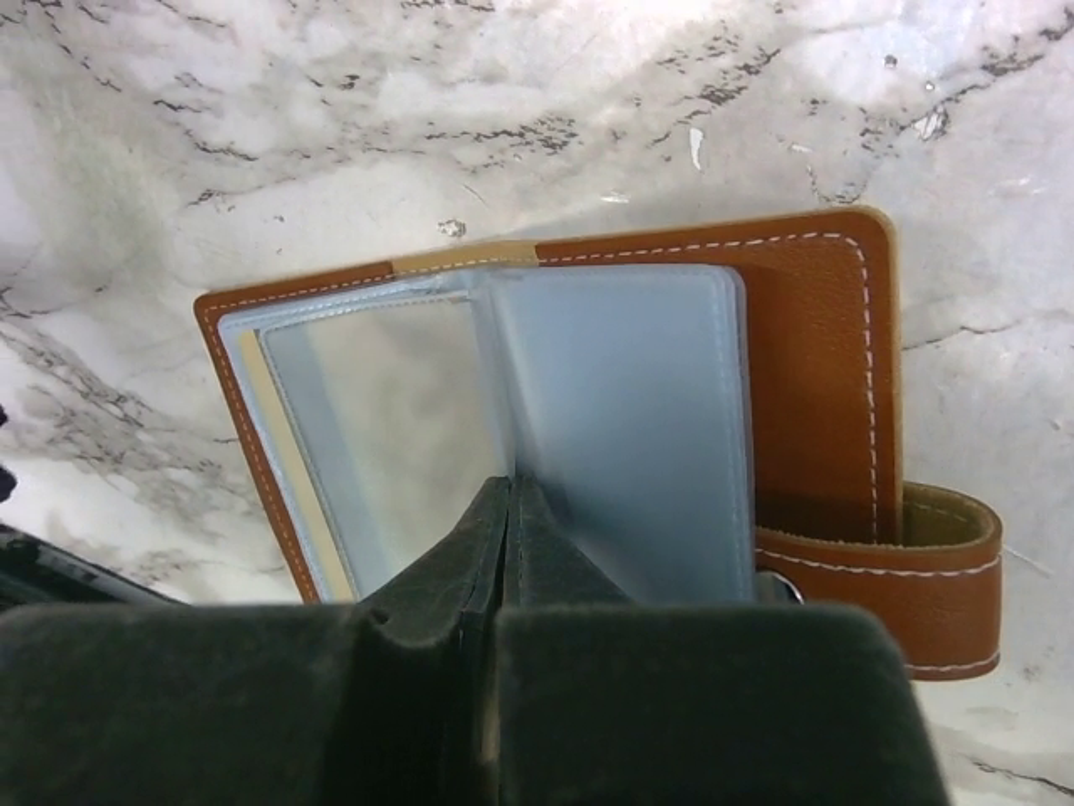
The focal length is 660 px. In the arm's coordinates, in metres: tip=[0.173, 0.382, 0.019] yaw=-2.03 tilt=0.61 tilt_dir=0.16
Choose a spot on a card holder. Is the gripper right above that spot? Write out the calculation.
Card holder: pixel (591, 382)
Spot straight below the gripper: (527, 479)
Error right in the image ≈ 0.022 m
Error up in the image ≈ 0.034 m
Image right, in the arm's axes = (cos(yaw), sin(yaw)) = (cos(-2.03), sin(-2.03)) = (-0.443, -0.896)
Image up, in the arm's axes = (-sin(yaw), cos(yaw)) = (0.896, -0.443)
Move = error right * image right + error up * image up = 0.022 * (-0.443, -0.896) + 0.034 * (0.896, -0.443) = (0.021, -0.035) m
Goal = tip + move = (0.173, 0.382) + (0.021, -0.035) = (0.194, 0.347) m
Length of the move = sqrt(0.021^2 + (-0.035)^2) = 0.041 m
Lined up (within 0.02 m)? 0.041 >= 0.02, so no
